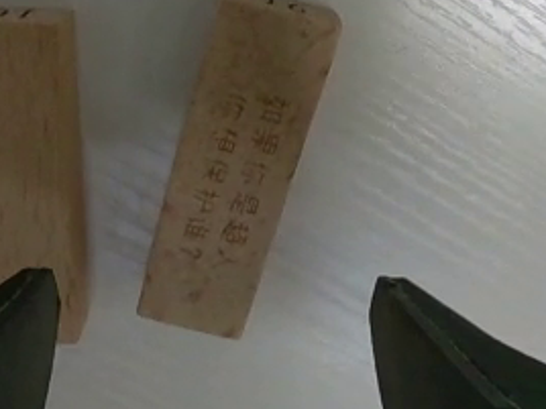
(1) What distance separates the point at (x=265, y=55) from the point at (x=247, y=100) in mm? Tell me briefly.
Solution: approx 10 millimeters
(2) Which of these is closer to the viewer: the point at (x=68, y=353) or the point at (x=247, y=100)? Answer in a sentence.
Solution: It's the point at (x=247, y=100).
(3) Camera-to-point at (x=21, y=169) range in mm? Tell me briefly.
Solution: About 162 millimeters.
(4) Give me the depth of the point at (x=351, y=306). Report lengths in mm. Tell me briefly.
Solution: Around 194 millimeters.
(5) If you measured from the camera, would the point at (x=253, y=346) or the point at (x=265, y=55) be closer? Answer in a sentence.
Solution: The point at (x=265, y=55) is nearer.
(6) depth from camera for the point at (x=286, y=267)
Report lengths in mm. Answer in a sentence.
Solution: The camera is 189 millimeters from the point at (x=286, y=267).
